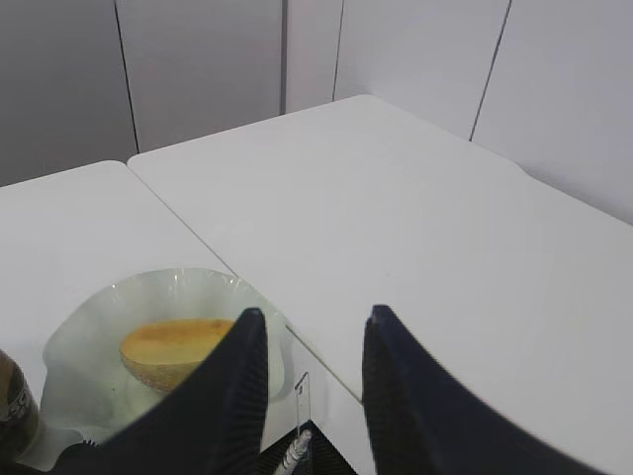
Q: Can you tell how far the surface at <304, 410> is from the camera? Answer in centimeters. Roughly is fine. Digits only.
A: 48
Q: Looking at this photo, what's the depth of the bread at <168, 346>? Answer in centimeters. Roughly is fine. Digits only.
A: 45
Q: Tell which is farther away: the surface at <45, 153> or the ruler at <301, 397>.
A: surface at <45, 153>
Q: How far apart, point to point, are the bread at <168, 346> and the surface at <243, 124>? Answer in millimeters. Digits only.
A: 1041
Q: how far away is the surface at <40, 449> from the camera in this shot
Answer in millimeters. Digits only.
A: 423
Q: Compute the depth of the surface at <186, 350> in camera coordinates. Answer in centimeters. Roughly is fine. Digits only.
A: 45
